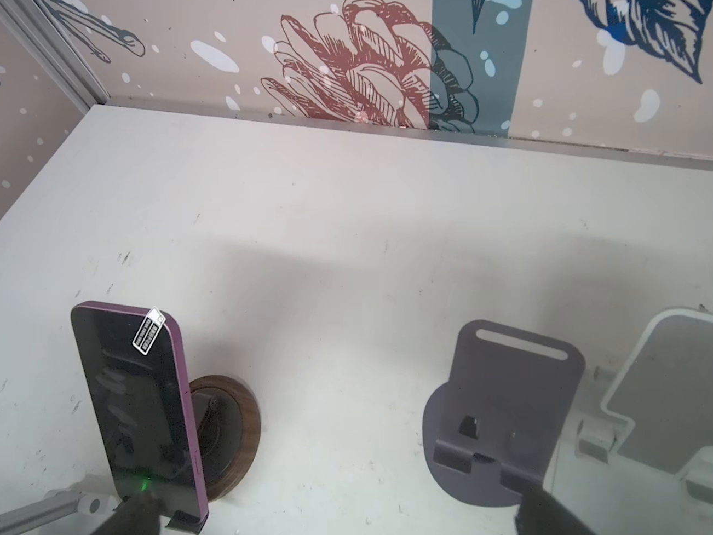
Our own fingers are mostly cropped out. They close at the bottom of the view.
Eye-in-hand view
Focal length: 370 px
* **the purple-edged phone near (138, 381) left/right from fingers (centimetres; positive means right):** -12.2
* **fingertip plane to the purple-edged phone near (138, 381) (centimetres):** 11.2
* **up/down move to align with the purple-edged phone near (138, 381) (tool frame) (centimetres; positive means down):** 5.1
